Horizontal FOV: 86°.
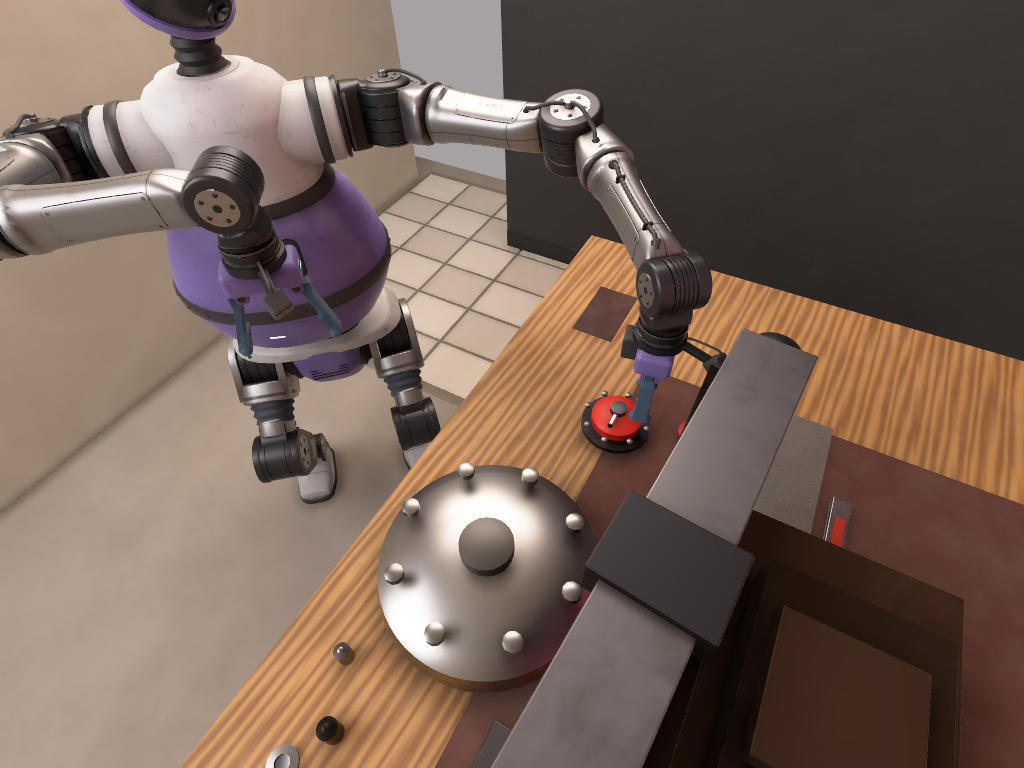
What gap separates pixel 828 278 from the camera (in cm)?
189.8

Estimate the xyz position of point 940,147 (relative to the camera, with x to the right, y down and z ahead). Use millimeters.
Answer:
(1166, -643, 1498)

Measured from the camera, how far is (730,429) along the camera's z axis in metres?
0.578

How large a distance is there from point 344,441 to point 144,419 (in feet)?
2.386

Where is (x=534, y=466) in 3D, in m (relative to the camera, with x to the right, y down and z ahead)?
(0.035, 0.128, 0.856)

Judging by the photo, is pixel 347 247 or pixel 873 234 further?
pixel 873 234

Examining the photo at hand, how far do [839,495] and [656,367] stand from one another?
365 millimetres

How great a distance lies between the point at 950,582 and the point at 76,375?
2.219 m

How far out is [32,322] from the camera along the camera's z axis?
5.180 ft

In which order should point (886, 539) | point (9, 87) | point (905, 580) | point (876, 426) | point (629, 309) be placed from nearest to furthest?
point (905, 580) → point (886, 539) → point (876, 426) → point (629, 309) → point (9, 87)

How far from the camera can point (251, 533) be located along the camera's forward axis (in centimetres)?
163.3

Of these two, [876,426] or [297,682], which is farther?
[876,426]

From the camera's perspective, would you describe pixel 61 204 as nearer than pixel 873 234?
Yes

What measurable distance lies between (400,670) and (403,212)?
2.400m

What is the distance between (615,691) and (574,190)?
200.6 centimetres

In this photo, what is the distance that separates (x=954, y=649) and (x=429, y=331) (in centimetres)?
185.4

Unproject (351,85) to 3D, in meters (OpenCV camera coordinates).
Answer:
(-0.256, -0.476, 0.878)

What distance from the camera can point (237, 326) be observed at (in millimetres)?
689

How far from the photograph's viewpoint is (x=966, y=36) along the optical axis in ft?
4.354

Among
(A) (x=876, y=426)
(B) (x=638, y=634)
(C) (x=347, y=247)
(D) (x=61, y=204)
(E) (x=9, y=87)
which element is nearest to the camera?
(B) (x=638, y=634)

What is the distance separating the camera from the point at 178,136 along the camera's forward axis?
2.653ft

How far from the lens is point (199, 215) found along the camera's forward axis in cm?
55.5

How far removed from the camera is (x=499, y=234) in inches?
101.55
